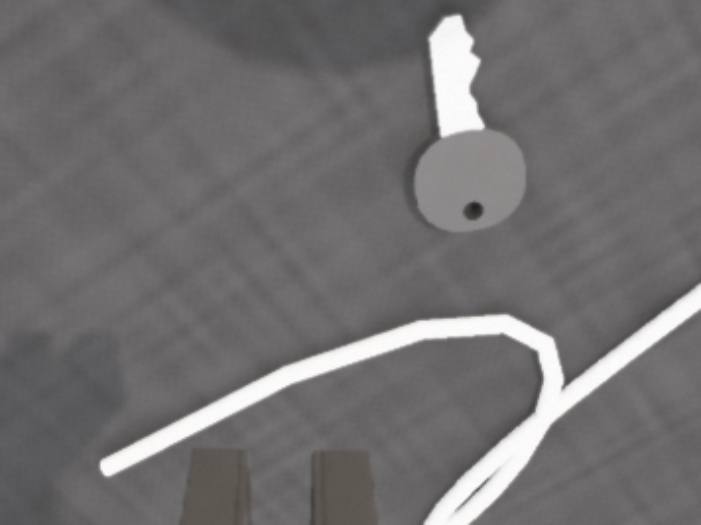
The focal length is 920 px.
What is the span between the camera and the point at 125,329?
0.188 meters

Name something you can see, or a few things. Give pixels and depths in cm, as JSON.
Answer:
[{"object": "key", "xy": [463, 144], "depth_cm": 17.2}]

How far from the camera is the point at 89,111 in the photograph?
6.44 inches

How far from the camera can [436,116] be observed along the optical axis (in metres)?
0.172

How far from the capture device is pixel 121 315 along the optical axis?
186mm

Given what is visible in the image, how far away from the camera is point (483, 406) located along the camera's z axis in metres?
0.208
